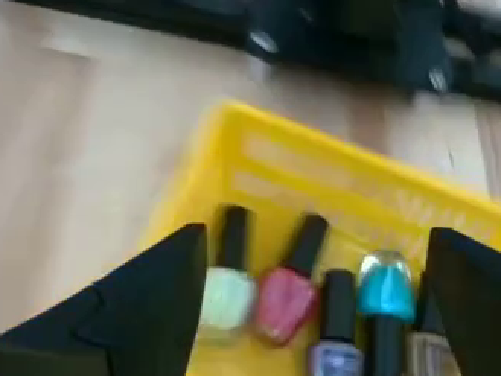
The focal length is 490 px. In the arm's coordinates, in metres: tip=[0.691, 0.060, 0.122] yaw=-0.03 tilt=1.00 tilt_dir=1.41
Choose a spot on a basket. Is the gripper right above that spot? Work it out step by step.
Basket: pixel (239, 168)
Spot straight below the gripper: (236, 372)
Offset right in the image ≈ -0.008 m
Offset up in the image ≈ 0.084 m
Image right, in the arm's axes = (cos(yaw), sin(yaw)) = (cos(-0.03), sin(-0.03)) = (1.000, -0.030)
Image up, in the arm's axes = (-sin(yaw), cos(yaw)) = (0.030, 1.000)
Move = offset right × image right + offset up × image up = -0.008 × (1.000, -0.030) + 0.084 × (0.030, 1.000) = (-0.005, 0.084) m
Goal = tip + move = (0.691, 0.060) + (-0.005, 0.084) = (0.686, 0.144) m
Distance to move = √((-0.005)² + 0.084²) = 0.084 m
Lined up (within 0.02 m)? 0.084 ≥ 0.02, so no
